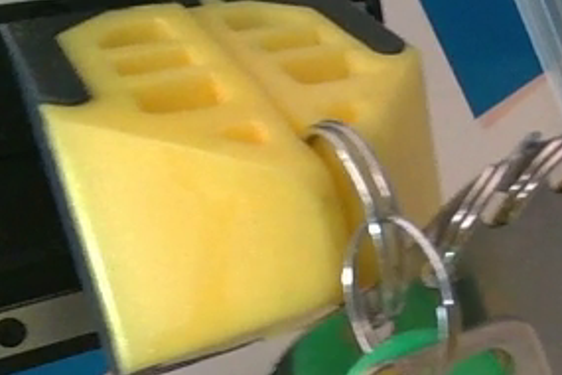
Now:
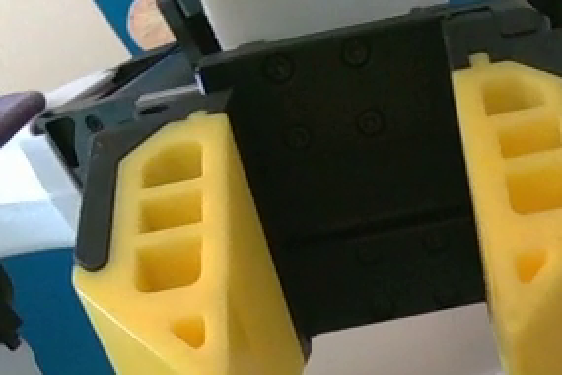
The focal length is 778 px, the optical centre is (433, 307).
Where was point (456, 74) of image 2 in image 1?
moved
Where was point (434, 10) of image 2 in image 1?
moved
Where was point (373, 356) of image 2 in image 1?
out of view
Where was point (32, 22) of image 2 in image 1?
out of view
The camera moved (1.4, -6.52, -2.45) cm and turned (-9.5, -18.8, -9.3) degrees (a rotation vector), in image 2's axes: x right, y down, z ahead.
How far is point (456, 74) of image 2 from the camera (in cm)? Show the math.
In image 1: it moved, so can't triangulate
Depth ~ 14.0 cm
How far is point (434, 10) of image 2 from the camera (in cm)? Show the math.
In image 1: it moved, so can't triangulate
Depth ~ 16.2 cm
